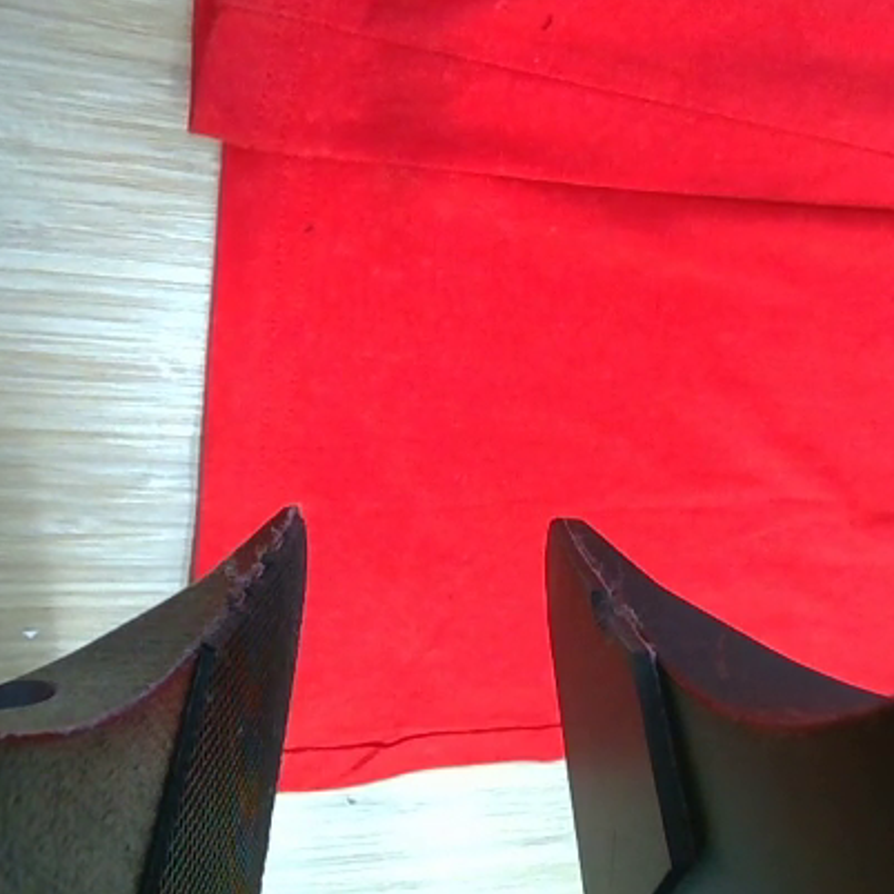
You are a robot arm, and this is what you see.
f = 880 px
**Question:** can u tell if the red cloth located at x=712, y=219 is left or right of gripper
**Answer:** right

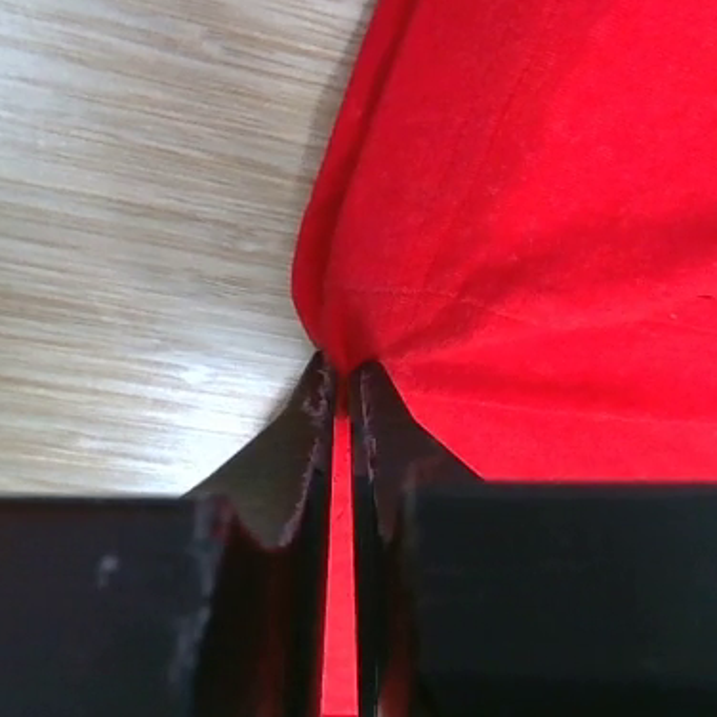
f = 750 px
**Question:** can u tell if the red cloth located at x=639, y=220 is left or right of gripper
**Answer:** right

